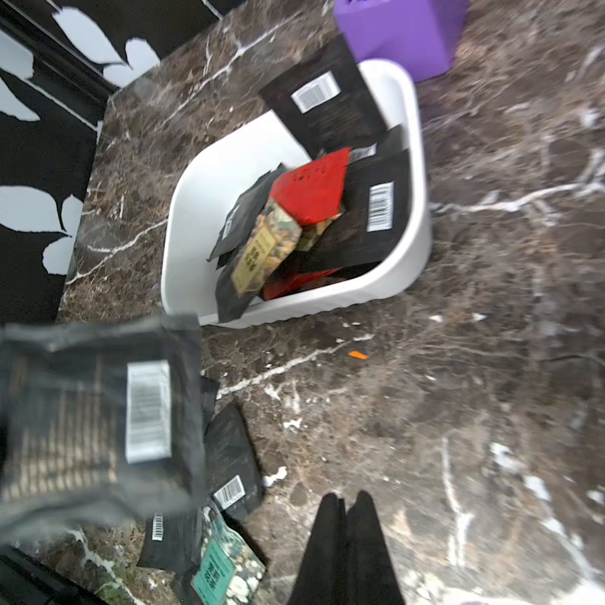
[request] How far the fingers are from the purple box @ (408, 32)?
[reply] Estimated at 311 mm.
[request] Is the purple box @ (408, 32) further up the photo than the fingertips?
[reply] Yes.
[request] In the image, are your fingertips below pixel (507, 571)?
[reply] No.
